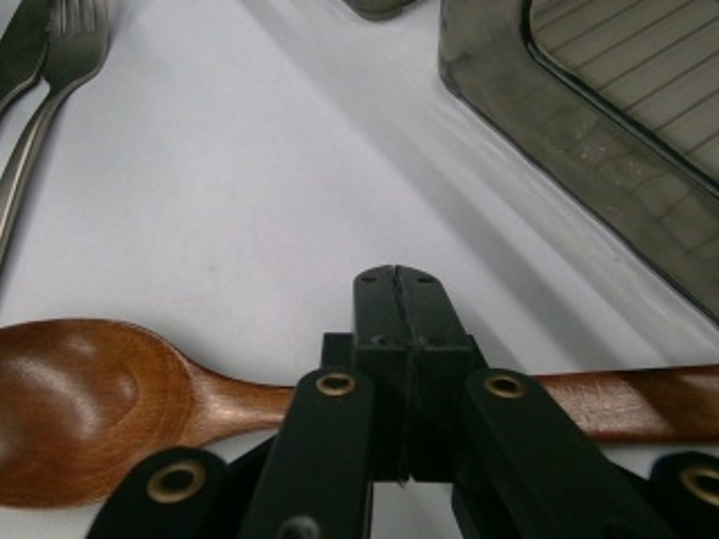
distance from camera to the wooden spoon at (x=25, y=409) = 104 mm
closest to lens, the surface at (x=295, y=50) or the surface at (x=21, y=259) = The surface at (x=21, y=259)
which farther the surface at (x=77, y=371) vs the surface at (x=93, y=88) = The surface at (x=93, y=88)
